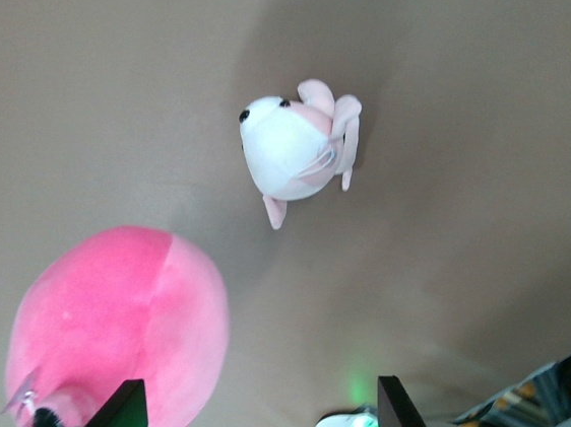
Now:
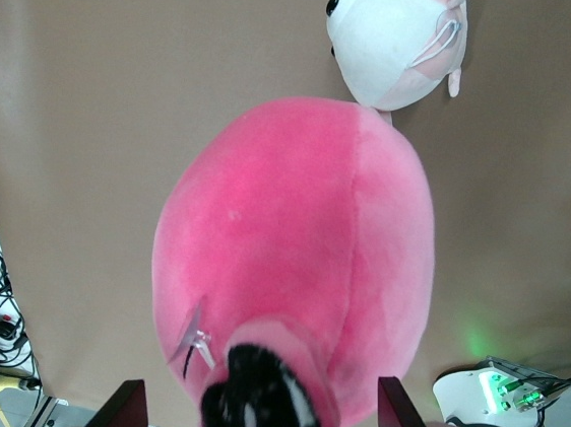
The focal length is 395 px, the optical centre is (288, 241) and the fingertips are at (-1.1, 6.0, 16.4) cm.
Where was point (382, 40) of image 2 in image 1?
[276, 153]
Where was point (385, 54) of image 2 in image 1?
[277, 164]
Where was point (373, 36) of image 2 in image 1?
[270, 149]
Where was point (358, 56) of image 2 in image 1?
[257, 159]
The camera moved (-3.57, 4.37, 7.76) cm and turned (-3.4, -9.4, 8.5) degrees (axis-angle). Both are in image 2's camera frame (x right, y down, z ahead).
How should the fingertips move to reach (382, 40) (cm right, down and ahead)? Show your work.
Match in image 1: (276, 153)
Lens distortion: small
With the camera's turn undone = (276, 153) rotated by (3.4, 9.4, -8.5) degrees = (326, 125)
Shift in y = 125 - 40 = 85 px
Pixels from centre = 125 - 241 = -116 px
Depth = (focal length · move down - pixels from centre · move ahead) / shift = (395 · 4.37 - (-116) · 7.76) / 85 = (1726.15 - (-900.16)) / 85 = 2626.31 / 85 = 30.9 cm
Right of the camera ≈ 7.4 cm
Down from the camera ≈ -16.0 cm
Offset = (right, down, depth) - fingertips = (7.4, -16.0, 30.9) - (-1.1, 6.0, 16.4) = (8.5, -22.0, 14.5) cm
Would closing now pinch that exact spot? no
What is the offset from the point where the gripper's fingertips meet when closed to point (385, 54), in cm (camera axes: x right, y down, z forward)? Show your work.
Match in image 1: (277, 164)
Lens distortion: small
With the camera's turn undone = (277, 164) rotated by (3.4, 9.4, -8.5) degrees = (329, 136)
Shift in y = 136 - 54 = 82 px
Pixels from centre = 136 - 241 = -105 px
Depth = (focal length · move down - pixels from centre · move ahead) / shift = (395 · 4.37 - (-105) · 7.76) / 82 = (1726.15 - (-814.8)) / 82 = 2540.95 / 82 = 31.0 cm
Right of the camera ≈ 7.7 cm
Down from the camera ≈ -14.9 cm
Offset = (right, down, depth) - fingertips = (7.7, -14.9, 31.0) - (-1.1, 6.0, 16.4) = (8.8, -20.9, 14.6) cm
Would closing now pinch that exact spot? no
